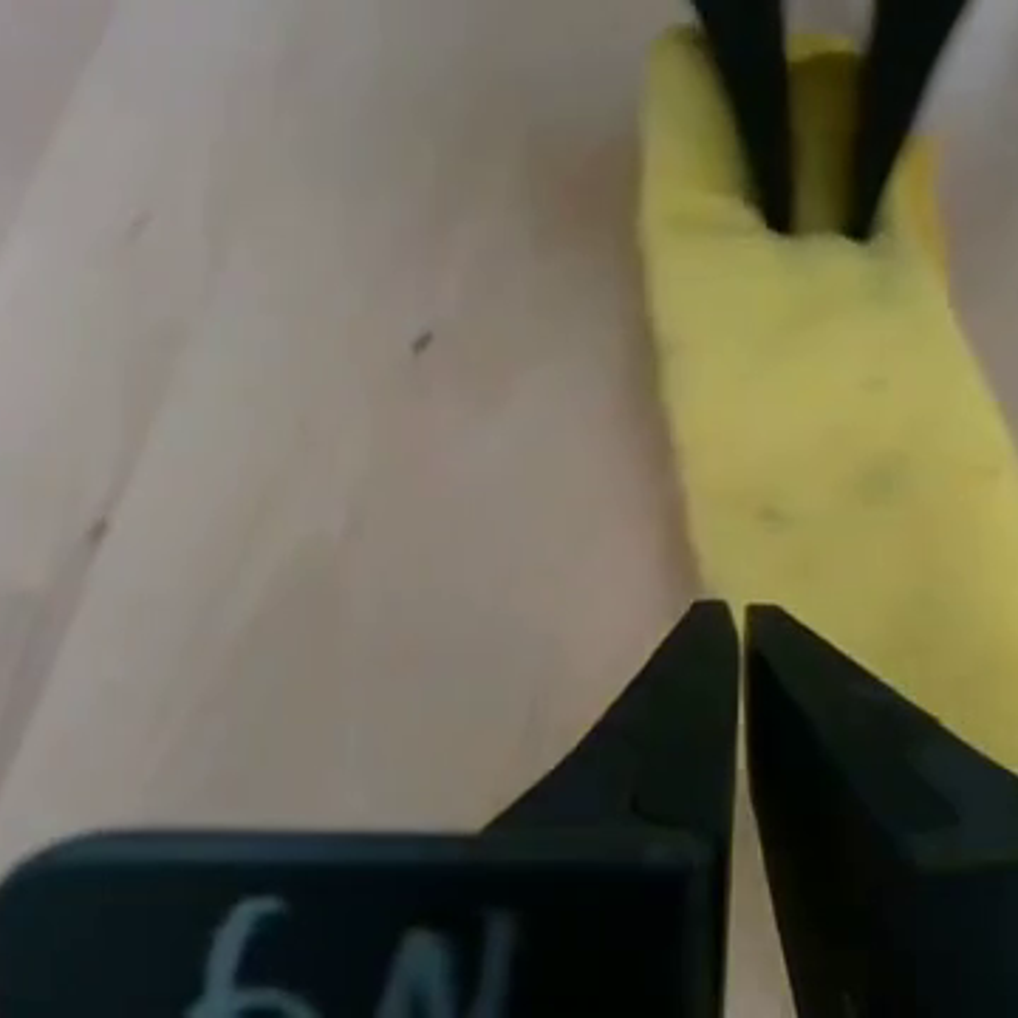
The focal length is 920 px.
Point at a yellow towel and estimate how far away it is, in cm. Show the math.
Pixel: (866, 521)
Edge pixels: (703, 573), (1001, 417)
Size in the image = √((1001 - 703)² + (573 - 417)²) = 336 px
Real size ≈ 6.7 cm
Depth = focal length · real size / size in the image = 920 · 6.7 / 336 = 18.3 cm
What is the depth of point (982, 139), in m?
0.22
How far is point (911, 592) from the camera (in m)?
0.17
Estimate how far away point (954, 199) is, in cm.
21.4
